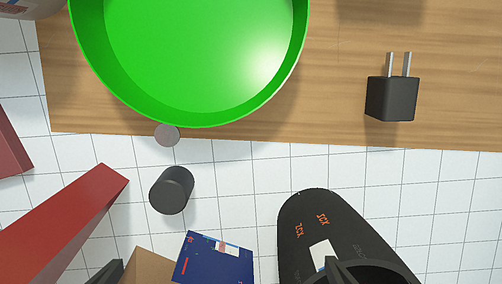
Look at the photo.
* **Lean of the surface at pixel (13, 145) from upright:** 0°
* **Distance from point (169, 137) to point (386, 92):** 16.3 cm
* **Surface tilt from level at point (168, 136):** 0°
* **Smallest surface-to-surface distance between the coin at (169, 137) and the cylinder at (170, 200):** 1.7 cm
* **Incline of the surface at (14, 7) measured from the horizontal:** 88°
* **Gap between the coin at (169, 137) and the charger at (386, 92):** 14.8 cm
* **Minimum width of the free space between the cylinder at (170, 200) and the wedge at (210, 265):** 3.4 cm
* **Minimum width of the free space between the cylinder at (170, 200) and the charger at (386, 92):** 14.9 cm
